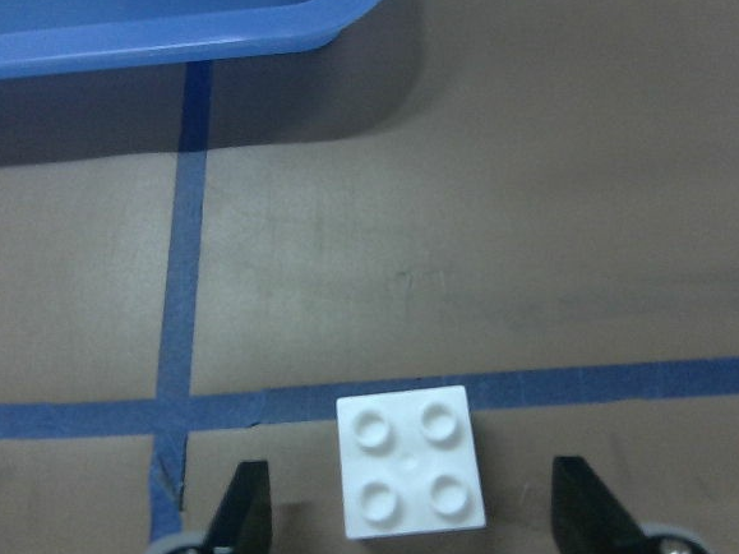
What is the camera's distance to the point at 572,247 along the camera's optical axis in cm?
17.7

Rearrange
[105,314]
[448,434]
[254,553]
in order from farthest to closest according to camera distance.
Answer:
[105,314], [448,434], [254,553]

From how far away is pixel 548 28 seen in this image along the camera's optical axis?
20.9 cm

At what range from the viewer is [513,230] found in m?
0.180

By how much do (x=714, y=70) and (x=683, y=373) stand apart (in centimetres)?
10.5

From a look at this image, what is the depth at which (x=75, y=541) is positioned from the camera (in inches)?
6.20

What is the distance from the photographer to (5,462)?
16.7cm

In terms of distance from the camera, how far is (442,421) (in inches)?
5.58

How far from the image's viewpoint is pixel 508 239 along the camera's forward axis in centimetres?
18.0

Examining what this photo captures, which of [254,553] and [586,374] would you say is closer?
[254,553]

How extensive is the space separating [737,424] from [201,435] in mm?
142

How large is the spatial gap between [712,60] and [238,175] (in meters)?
0.163

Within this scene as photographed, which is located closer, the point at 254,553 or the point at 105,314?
the point at 254,553

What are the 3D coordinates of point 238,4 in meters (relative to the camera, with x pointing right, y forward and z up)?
(-0.050, 0.226, 0.104)

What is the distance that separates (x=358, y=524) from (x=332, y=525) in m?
0.021

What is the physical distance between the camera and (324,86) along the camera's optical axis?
208 millimetres

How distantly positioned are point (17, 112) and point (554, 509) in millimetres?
220

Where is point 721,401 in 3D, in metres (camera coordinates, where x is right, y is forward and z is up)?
(0.092, 0.156, -0.033)

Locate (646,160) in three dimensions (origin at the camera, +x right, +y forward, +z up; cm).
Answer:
(8.6, 18.5, 3.6)

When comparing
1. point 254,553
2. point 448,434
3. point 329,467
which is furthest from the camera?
point 329,467

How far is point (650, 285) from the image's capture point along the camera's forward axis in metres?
0.170

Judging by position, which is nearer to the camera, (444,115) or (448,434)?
(448,434)

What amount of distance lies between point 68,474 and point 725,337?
0.185m
